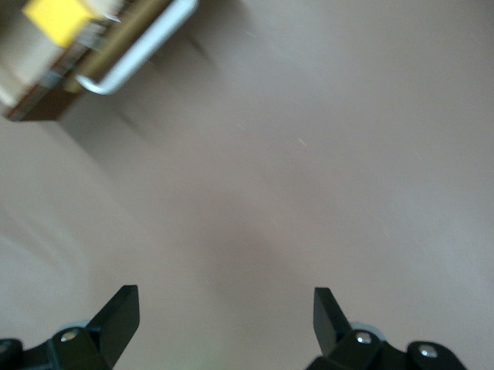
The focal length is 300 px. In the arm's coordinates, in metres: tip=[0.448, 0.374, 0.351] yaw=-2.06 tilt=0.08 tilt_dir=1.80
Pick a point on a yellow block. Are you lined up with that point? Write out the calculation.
Yellow block: at (60, 18)
Spot straight below the gripper: (253, 185)
Error right in the picture ≈ -0.196 m
Error up in the picture ≈ 0.212 m
Picture right, in the arm's axes = (cos(yaw), sin(yaw)) = (cos(-2.06), sin(-2.06)) = (-0.470, -0.883)
Picture up, in the arm's axes = (-sin(yaw), cos(yaw)) = (0.883, -0.470)
Move = error right * picture right + error up * picture up = -0.196 * (-0.470, -0.883) + 0.212 * (0.883, -0.470) = (0.279, 0.073) m
Target = tip + move = (0.448, 0.374) + (0.279, 0.073) = (0.727, 0.447) m
Length of the move = sqrt(0.279^2 + 0.073^2) = 0.288 m
Lined up (within 0.02 m)? 0.288 >= 0.02, so no
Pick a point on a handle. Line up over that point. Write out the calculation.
Handle: at (151, 42)
Spot straight below the gripper: (253, 185)
Error right in the picture ≈ -0.110 m
Error up in the picture ≈ 0.193 m
Picture right, in the arm's axes = (cos(yaw), sin(yaw)) = (cos(-2.06), sin(-2.06)) = (-0.470, -0.883)
Picture up, in the arm's axes = (-sin(yaw), cos(yaw)) = (0.883, -0.470)
Move = error right * picture right + error up * picture up = -0.110 * (-0.470, -0.883) + 0.193 * (0.883, -0.470) = (0.222, 0.006) m
Target = tip + move = (0.448, 0.374) + (0.222, 0.006) = (0.670, 0.380) m
Length of the move = sqrt(0.222^2 + 0.006^2) = 0.222 m
Lined up already (within 0.02 m)? 0.222 >= 0.02, so no
